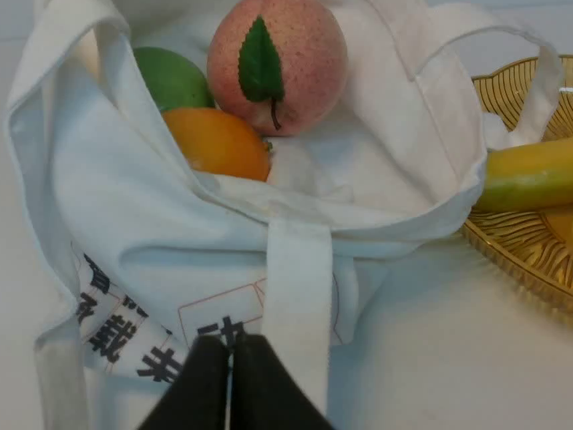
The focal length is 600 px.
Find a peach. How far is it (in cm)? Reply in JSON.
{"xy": [302, 24], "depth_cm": 24.7}
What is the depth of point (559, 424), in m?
0.241
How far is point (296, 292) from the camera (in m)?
0.193
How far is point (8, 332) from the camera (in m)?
0.303
